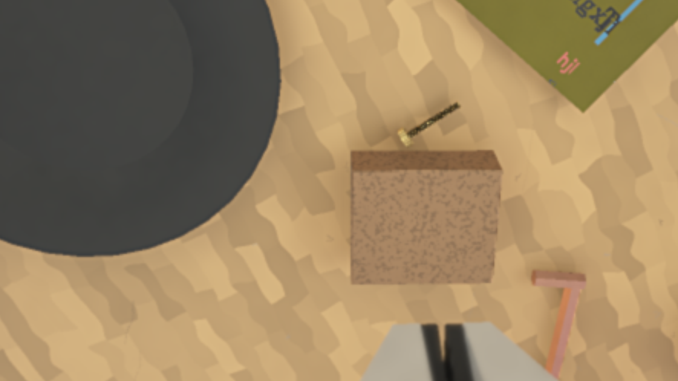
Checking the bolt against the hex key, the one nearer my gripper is the bolt.
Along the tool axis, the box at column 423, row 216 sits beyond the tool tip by 23 centimeters.
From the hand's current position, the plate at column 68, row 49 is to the left.
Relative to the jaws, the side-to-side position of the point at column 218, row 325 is 9 centimeters left.
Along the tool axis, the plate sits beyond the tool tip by 24 centimeters.
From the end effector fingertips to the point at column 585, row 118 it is 28 centimeters.
